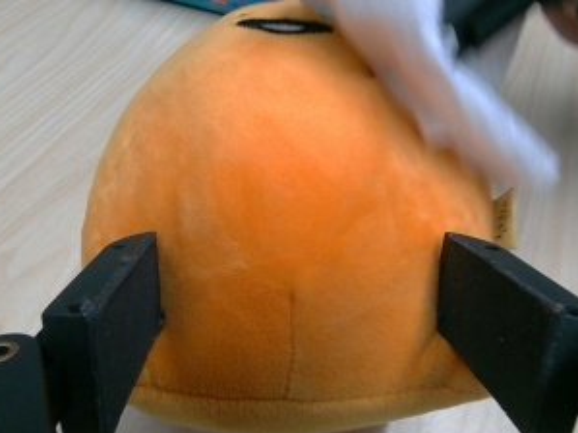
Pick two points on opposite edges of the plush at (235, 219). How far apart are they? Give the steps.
Physical size ≈ 10.0 cm
Endpoints: (86, 219), (491, 219)
Size in the image = 491 - 86 = 405 px
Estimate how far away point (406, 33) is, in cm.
9.1
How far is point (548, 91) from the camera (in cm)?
25.9
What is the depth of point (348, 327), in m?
0.087
